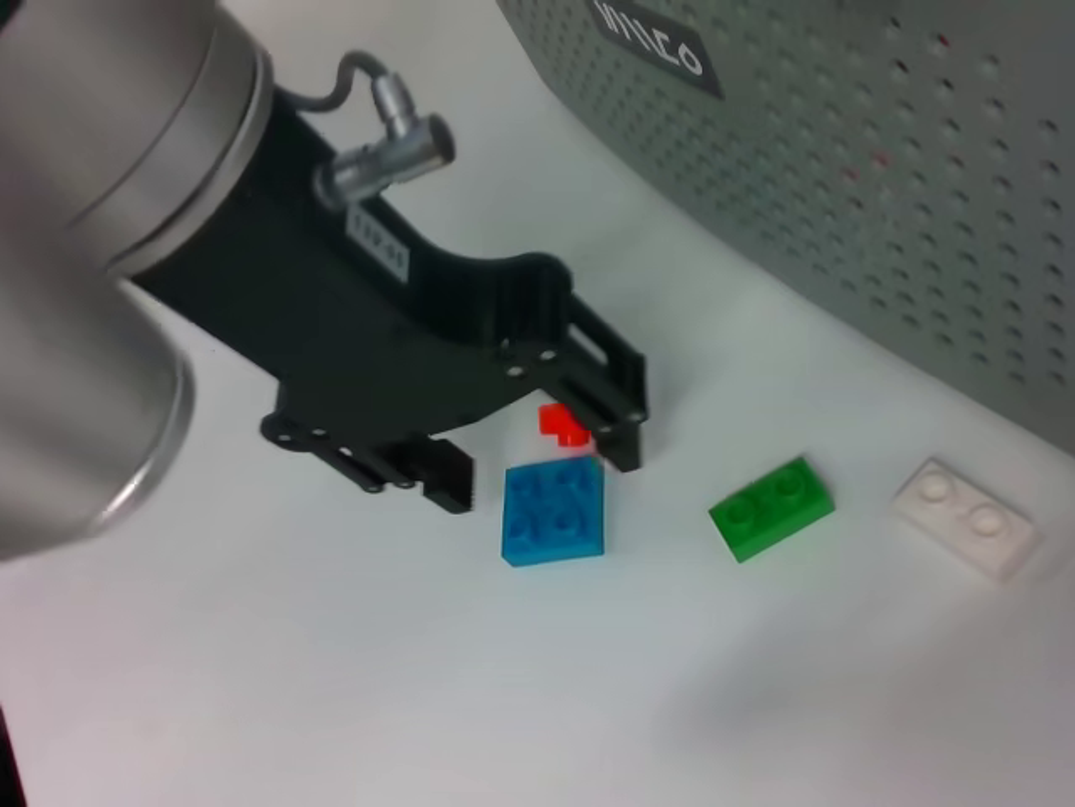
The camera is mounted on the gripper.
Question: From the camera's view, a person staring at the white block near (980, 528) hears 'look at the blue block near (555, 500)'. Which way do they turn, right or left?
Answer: left

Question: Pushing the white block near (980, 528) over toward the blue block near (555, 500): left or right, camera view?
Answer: left

